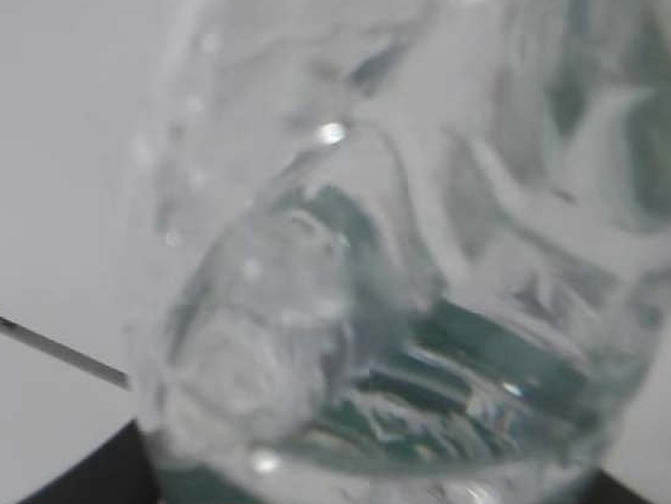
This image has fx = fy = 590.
> I want the one farther from the camera, the spot at (666, 502) or the spot at (19, 418). Tell me briefly.
The spot at (19, 418) is more distant.
> Verify: the spot at (38, 400) has smaller depth from the camera than the spot at (75, 492).
no
> Distance of the spot at (162, 474) from the lens? Tell me briefly.
About 0.081 metres.
> Could you check which is nearer to the camera, the spot at (665, 400) or the spot at (71, 481)? Tell me briefly.
The spot at (71, 481) is closest.
